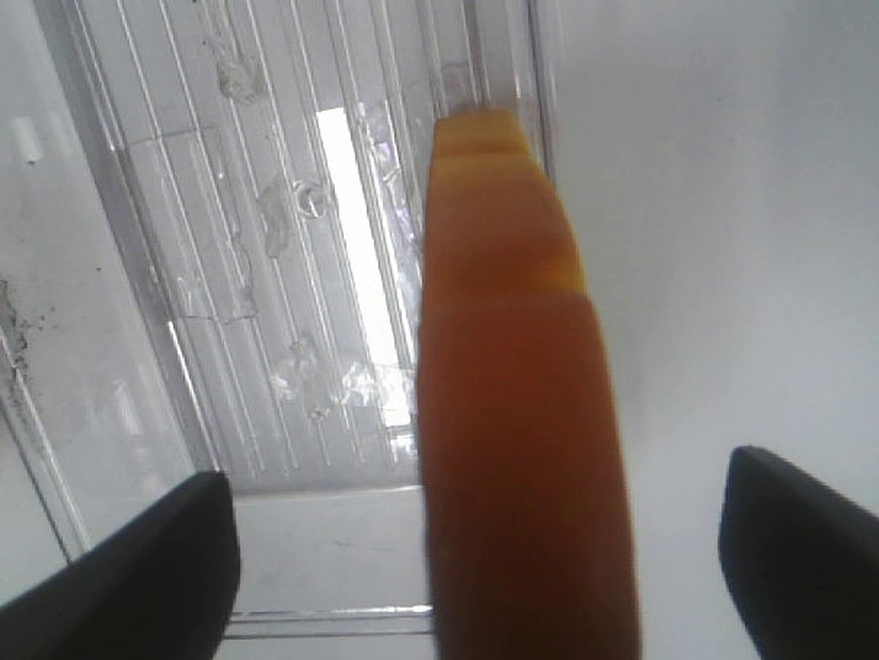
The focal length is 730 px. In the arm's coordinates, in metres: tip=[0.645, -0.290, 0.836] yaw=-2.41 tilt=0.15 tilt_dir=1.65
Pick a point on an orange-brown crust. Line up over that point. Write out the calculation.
Orange-brown crust: at (508, 437)
Spot straight below the gripper: (490, 286)
Gap right in the picture ≈ 0.006 m
Gap up in the picture ≈ 0.041 m (as if seen from straight overhead; perspective puts the point's pixel below the landing spot)
Picture right, in the arm's axes = (cos(yaw), sin(yaw)) = (cos(-2.41), sin(-2.41)) = (-0.744, -0.668)
Picture up, in the arm's axes = (-sin(yaw), cos(yaw)) = (0.668, -0.744)
Move = gap right · picture right + gap up · picture up = 0.006 · (-0.744, -0.668) + 0.041 · (0.668, -0.744) = (0.023, -0.035) m
Target = tip + move = (0.645, -0.290) + (0.023, -0.035) = (0.668, -0.325) m
Length of the move = √(0.023² + (-0.035)²) = 0.042 m
Lined up before moving (within 0.02 m)? 0.042 ≥ 0.02, so no
